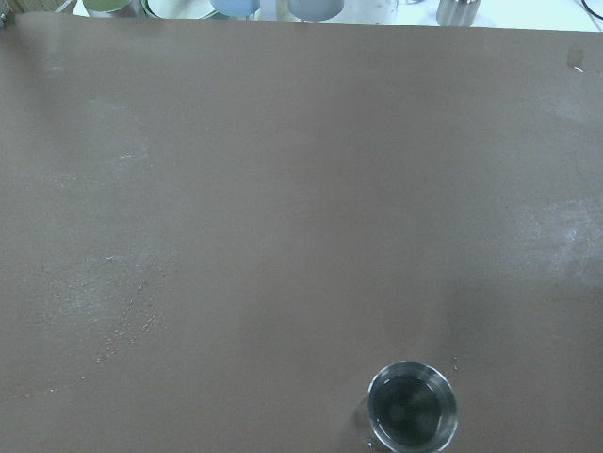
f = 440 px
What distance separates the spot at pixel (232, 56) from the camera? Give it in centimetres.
Roughly 50.6cm

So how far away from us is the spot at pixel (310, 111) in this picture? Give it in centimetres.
Roughly 46.7cm

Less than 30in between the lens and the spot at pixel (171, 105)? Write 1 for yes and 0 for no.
1

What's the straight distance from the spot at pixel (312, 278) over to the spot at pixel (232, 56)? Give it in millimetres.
Roughly 287mm

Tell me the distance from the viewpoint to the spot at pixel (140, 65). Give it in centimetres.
Roughly 50.4cm

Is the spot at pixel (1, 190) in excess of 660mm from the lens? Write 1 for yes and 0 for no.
0

